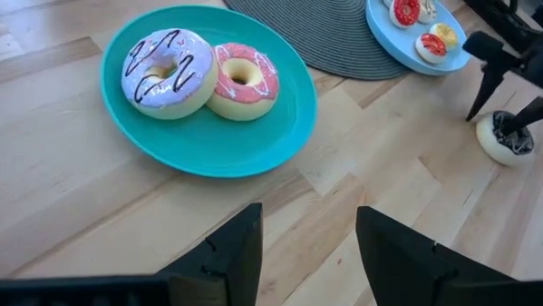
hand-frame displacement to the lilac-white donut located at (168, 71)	left by 4.5 in / up by 1.8 in / forward by 6.7 in
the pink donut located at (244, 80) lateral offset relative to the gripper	left by 2.1 in
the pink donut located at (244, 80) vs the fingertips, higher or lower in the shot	higher
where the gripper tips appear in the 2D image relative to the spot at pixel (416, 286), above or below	above
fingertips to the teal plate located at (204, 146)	7.3 in
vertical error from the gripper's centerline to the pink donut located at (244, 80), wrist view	up by 1.4 in
